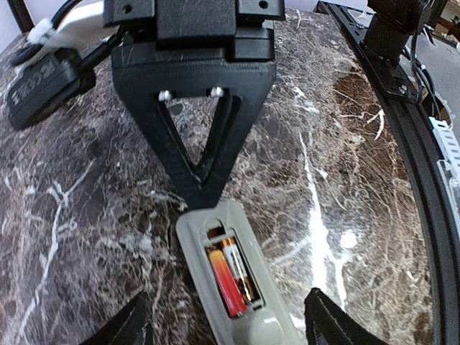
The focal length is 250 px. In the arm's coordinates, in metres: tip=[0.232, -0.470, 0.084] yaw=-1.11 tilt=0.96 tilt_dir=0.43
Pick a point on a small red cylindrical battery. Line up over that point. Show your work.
Small red cylindrical battery: at (233, 300)
Where the gripper would land: (226, 305)
Offset right in the image ≈ 0.004 m
Offset up in the image ≈ 0.002 m
Image right, in the arm's axes = (cos(yaw), sin(yaw)) = (cos(-1.11), sin(-1.11)) = (0.445, -0.896)
Image up, in the arm's axes = (-sin(yaw), cos(yaw)) = (0.896, 0.445)
Move = offset right · image right + offset up · image up = 0.004 · (0.445, -0.896) + 0.002 · (0.896, 0.445) = (0.004, -0.003) m
New position = tip + move = (0.232, -0.470) + (0.004, -0.003) = (0.236, -0.473) m
Length of the move = √(0.004² + (-0.003)²) = 0.005 m
Lined up before moving (within 0.02 m)? 0.005 < 0.02, so yes
